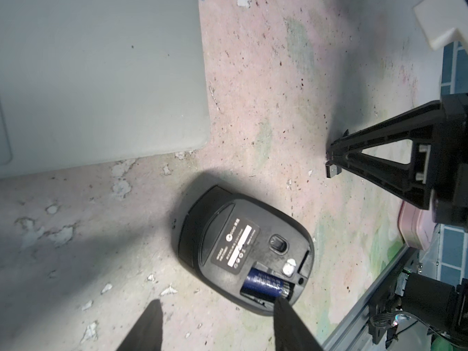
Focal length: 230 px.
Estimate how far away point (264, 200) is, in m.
0.17
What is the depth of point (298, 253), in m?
0.14
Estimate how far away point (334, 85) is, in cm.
21.9
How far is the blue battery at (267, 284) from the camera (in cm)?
12.5
